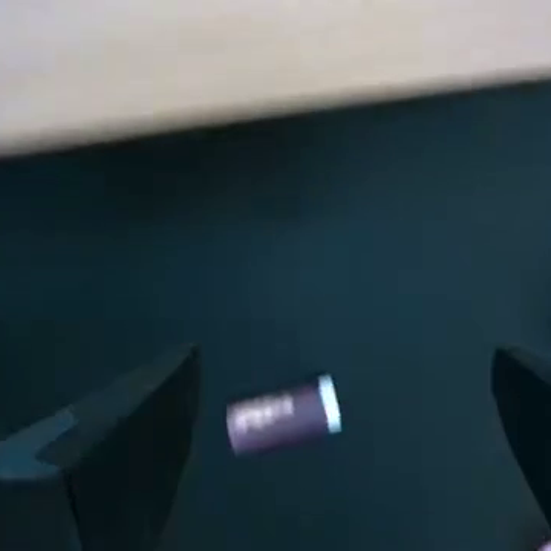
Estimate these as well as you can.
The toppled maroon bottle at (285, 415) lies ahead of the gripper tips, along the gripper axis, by 6 in.
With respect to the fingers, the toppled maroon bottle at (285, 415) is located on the left.
